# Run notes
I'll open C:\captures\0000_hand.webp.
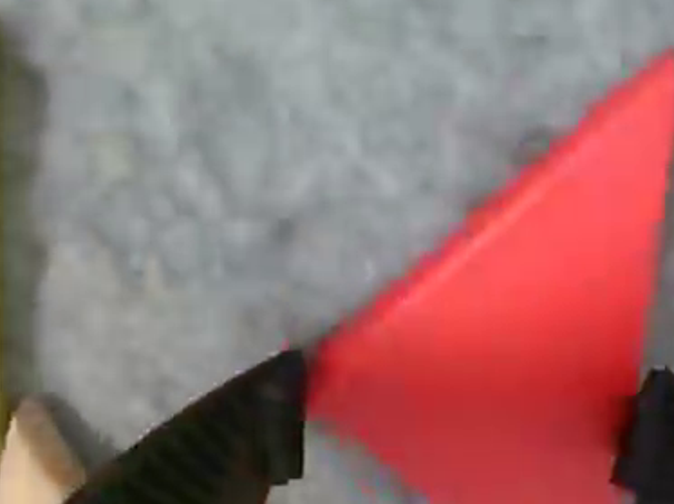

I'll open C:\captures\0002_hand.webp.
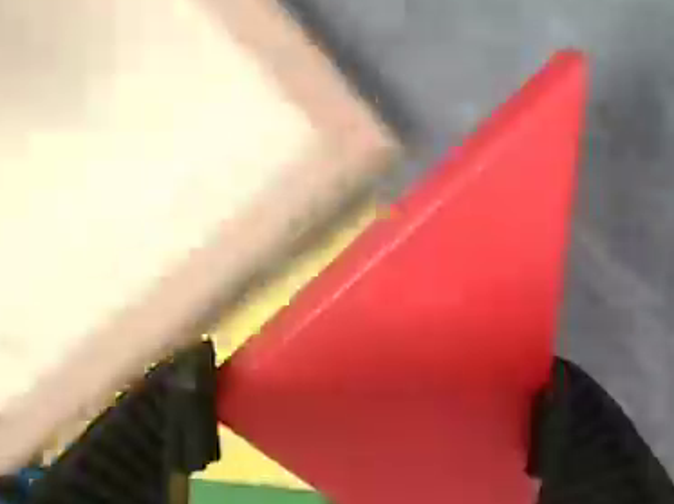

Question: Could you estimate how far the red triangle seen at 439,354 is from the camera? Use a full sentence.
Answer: From the viewpoint of this photo, the red triangle seen at 439,354 is 12.1 cm away.

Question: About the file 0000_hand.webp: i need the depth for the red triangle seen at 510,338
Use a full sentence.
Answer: The distance from the camera to the red triangle seen at 510,338 comes out to 11.0 cm.

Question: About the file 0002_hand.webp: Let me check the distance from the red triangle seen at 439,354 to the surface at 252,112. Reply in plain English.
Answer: Straight-line distance, the red triangle seen at 439,354 to the surface at 252,112: 6.4 cm.

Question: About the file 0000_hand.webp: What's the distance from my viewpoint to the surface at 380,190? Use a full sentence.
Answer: The distance from the camera to the surface at 380,190 comes out to 11.4 cm.

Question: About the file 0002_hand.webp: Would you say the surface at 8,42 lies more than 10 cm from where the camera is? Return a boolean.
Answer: true

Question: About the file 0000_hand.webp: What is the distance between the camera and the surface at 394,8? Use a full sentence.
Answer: The camera is separated from the surface at 394,8 by 10.3 cm.

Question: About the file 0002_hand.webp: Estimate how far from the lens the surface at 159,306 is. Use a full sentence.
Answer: The surface at 159,306 has a depth from the camera of 17.2 cm.

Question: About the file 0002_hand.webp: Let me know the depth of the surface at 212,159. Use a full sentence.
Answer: Judging by eye, the surface at 212,159 is 16.1 cm from the camera.

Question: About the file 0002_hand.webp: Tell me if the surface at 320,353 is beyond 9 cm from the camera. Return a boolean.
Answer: true

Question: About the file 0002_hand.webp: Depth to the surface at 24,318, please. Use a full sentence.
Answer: In camera coordinates, the surface at 24,318 has a depth of 17.6 cm.

